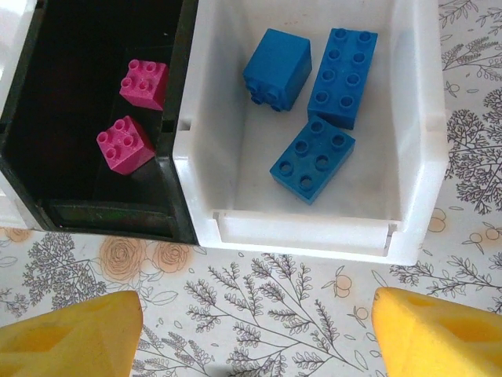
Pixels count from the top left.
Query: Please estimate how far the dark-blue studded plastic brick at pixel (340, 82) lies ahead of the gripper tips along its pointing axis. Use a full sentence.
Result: The forward offset of the dark-blue studded plastic brick at pixel (340, 82) from the gripper's fingertips along the gripper's axis is 14.1 centimeters.
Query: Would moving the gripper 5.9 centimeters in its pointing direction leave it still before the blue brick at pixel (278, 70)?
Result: Yes
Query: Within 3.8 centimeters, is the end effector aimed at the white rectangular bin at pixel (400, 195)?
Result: No
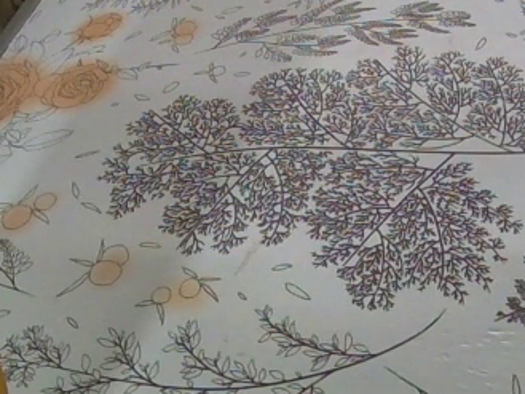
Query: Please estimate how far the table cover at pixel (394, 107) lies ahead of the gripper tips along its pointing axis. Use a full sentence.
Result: The forward offset of the table cover at pixel (394, 107) from the gripper's fingertips along the gripper's axis is 13.4 centimeters.
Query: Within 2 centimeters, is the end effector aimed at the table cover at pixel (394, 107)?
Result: No
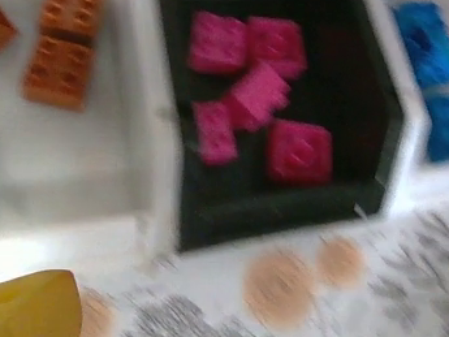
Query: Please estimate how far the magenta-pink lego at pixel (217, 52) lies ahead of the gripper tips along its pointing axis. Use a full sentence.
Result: The forward offset of the magenta-pink lego at pixel (217, 52) from the gripper's fingertips along the gripper's axis is 22.3 centimeters.
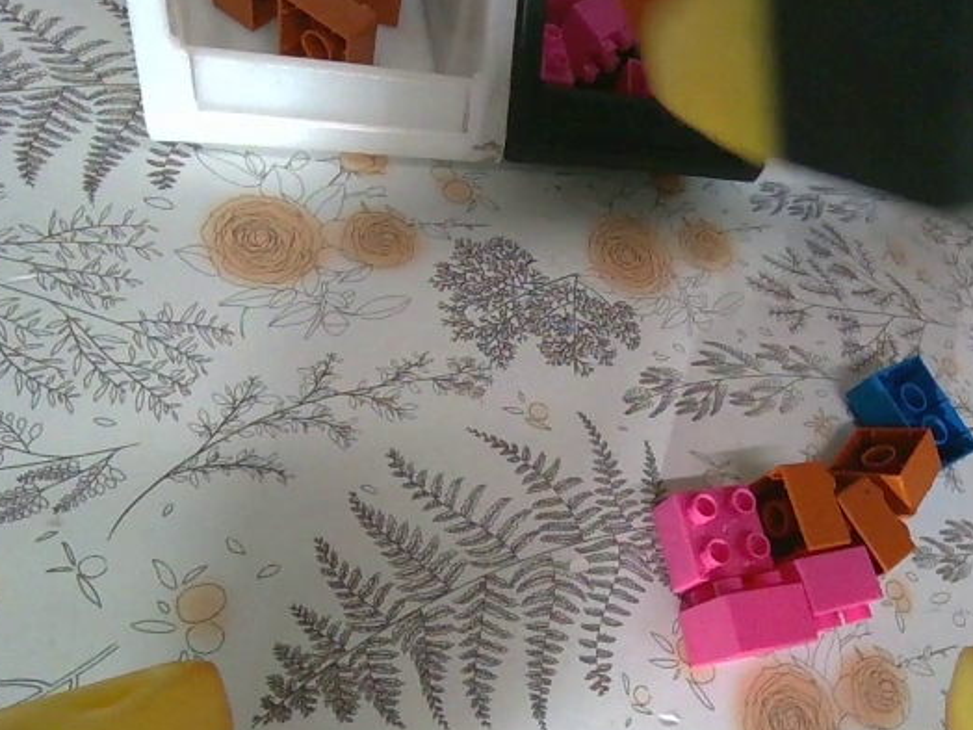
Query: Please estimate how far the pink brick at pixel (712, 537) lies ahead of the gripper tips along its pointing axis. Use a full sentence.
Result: The forward offset of the pink brick at pixel (712, 537) from the gripper's fingertips along the gripper's axis is 13.8 centimeters.
